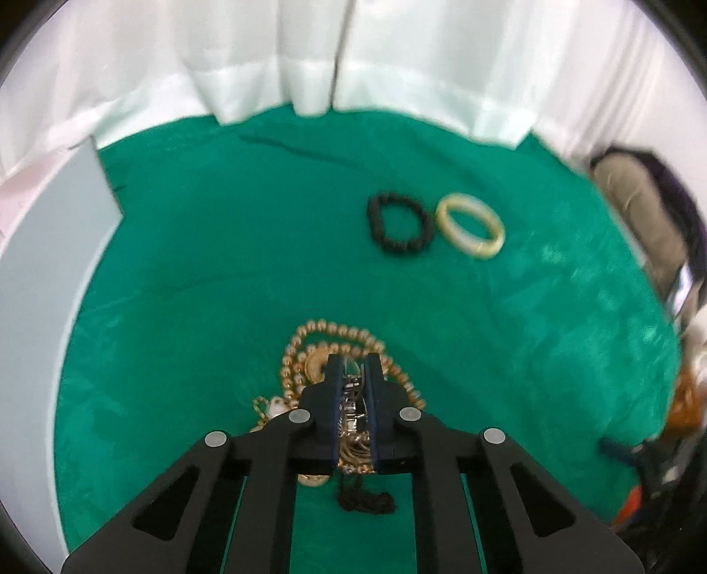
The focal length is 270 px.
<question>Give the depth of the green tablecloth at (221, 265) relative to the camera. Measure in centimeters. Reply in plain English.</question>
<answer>Seen from the camera, the green tablecloth at (221, 265) lies at a depth of 19.1 centimeters.</answer>
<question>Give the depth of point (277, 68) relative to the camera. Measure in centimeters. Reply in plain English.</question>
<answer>Seen from the camera, point (277, 68) lies at a depth of 30.0 centimeters.</answer>
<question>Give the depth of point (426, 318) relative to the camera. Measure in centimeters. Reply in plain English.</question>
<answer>Seen from the camera, point (426, 318) lies at a depth of 19.4 centimeters.</answer>
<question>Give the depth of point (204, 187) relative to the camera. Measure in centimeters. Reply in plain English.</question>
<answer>Seen from the camera, point (204, 187) lies at a depth of 23.4 centimeters.</answer>
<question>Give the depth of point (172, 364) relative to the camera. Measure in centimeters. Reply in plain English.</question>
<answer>Seen from the camera, point (172, 364) lies at a depth of 14.4 centimeters.</answer>
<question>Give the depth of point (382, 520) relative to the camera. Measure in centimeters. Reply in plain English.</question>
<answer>Seen from the camera, point (382, 520) lies at a depth of 11.4 centimeters.</answer>
